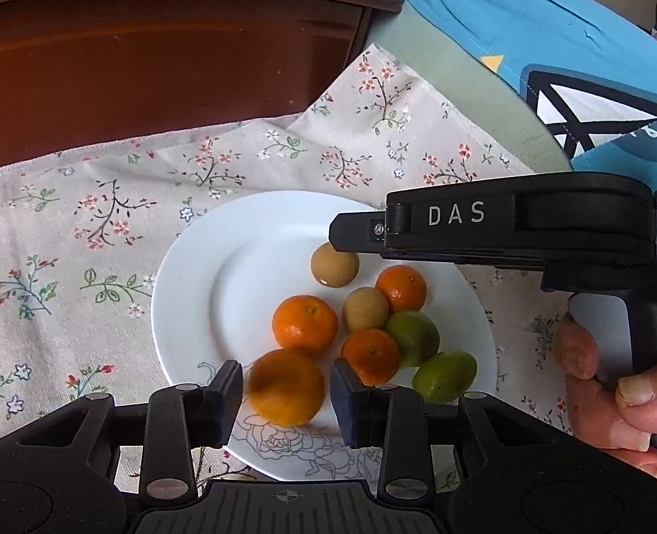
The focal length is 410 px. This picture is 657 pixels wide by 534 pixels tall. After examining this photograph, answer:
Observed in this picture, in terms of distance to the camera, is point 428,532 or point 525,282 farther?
point 525,282

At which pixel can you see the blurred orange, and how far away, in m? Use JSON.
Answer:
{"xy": [286, 387], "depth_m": 0.173}

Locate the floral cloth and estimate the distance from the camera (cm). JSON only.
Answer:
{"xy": [14, 233], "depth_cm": 20.2}

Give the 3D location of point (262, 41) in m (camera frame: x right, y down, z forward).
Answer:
(-0.049, -0.181, 0.290)

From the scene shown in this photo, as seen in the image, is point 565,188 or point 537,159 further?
point 537,159

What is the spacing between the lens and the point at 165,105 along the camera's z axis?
28.3 cm

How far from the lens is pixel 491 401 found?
0.311 ft

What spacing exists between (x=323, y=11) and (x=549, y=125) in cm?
20.2

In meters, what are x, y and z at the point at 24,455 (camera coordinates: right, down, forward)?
(-0.056, 0.036, 0.055)

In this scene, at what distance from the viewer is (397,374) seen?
21.5cm

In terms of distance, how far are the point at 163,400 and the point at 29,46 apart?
0.241 m

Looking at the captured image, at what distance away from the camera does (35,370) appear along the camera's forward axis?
6.26 inches

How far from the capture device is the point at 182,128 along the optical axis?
0.309 m

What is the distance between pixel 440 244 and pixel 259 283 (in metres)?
0.141

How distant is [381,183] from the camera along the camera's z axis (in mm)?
355

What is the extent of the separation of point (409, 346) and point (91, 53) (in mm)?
272

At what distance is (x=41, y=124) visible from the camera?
224 millimetres

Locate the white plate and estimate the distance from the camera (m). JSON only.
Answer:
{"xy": [200, 287], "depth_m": 0.217}

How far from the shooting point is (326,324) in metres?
0.205

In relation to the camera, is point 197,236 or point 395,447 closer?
point 395,447
